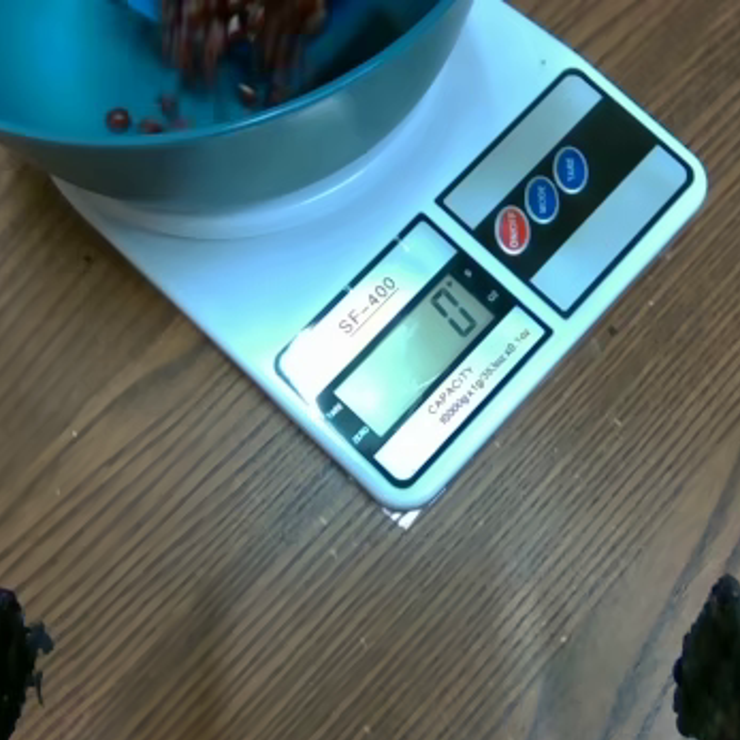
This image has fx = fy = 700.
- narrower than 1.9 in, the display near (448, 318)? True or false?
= true
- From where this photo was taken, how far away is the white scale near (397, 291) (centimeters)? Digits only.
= 21.3
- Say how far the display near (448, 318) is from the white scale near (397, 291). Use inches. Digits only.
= 0.7
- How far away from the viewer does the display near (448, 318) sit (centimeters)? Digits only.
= 21.2
